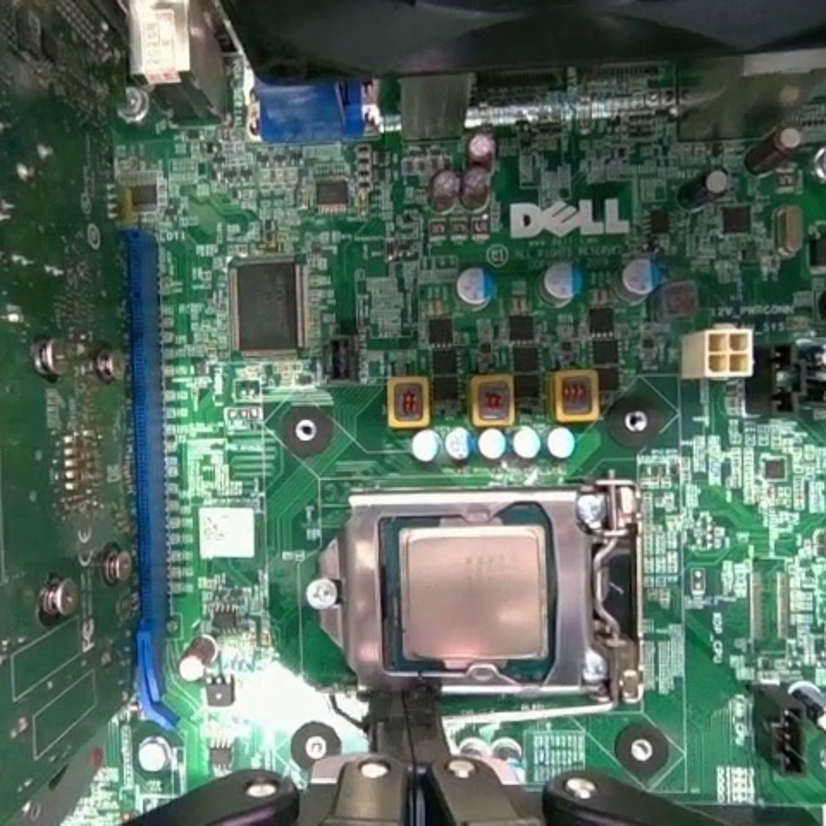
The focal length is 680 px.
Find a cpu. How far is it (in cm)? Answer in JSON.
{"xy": [475, 594], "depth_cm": 15.2}
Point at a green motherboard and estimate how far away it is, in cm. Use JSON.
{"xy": [615, 258], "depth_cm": 15.4}
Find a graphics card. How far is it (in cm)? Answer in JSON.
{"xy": [14, 432], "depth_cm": 10.6}
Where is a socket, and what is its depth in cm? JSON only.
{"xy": [365, 594], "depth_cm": 15.6}
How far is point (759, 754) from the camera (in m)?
0.153
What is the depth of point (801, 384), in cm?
14.1
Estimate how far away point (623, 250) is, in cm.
15.3
